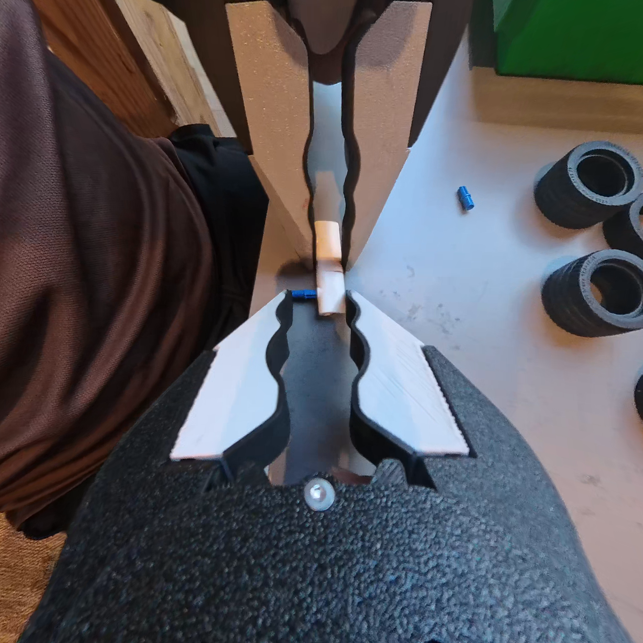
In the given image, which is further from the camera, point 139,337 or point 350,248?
point 139,337

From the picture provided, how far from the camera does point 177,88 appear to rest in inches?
24.44

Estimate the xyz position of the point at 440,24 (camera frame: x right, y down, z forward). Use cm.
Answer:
(4.0, -10.0, 9.0)

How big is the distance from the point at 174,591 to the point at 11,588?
3.905 feet

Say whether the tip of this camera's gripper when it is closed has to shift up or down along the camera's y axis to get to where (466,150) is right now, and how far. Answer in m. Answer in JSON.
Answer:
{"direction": "up", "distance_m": 0.099}

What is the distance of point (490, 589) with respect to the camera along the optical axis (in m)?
0.041

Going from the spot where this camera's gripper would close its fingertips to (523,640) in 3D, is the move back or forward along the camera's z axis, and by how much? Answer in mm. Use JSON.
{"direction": "back", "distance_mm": 116}

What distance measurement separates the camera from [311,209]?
5.08 inches

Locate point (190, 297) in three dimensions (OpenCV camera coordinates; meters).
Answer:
(-0.109, -0.020, 0.224)

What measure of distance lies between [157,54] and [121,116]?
0.530 feet

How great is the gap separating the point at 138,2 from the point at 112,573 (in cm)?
81.7

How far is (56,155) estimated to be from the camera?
0.459 ft

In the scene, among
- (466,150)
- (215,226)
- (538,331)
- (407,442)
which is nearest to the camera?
(407,442)

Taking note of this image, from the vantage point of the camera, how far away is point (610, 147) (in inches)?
5.94

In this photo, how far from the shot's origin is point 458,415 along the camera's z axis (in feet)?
0.236

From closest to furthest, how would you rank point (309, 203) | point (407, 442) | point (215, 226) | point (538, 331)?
point (407, 442) → point (309, 203) → point (538, 331) → point (215, 226)

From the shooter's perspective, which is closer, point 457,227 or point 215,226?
point 457,227

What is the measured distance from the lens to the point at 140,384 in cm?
19.7

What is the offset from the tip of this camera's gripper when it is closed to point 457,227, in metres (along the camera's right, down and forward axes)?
(0.084, -0.044, 0.013)

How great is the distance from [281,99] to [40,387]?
0.592 ft

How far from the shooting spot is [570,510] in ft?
0.433

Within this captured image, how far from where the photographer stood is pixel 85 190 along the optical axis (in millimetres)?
154

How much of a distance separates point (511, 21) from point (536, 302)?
16.9cm

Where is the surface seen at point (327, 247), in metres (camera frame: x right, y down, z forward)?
(0.003, -0.042, 0.154)

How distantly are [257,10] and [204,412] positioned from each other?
0.123 meters

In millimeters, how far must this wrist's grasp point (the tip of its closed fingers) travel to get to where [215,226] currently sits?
173

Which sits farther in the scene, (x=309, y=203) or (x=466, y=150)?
(x=466, y=150)
